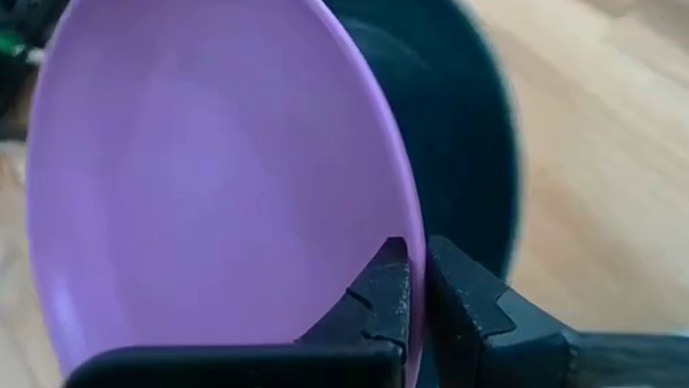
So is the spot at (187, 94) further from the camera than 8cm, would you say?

Yes.

